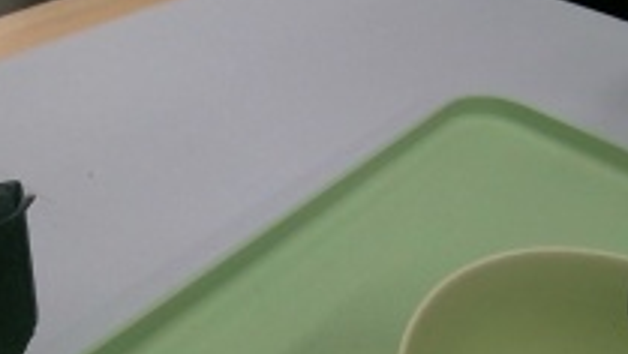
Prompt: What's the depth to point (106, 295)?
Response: 255 mm

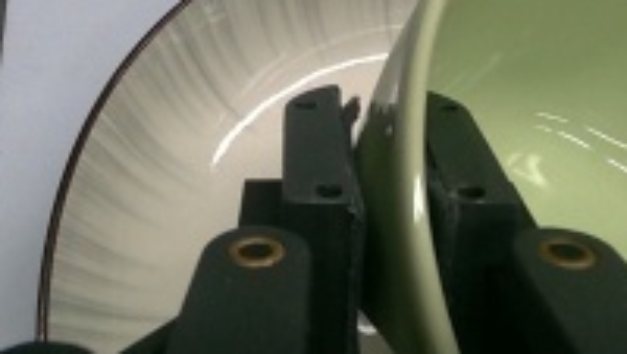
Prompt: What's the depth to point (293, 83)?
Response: 165 mm

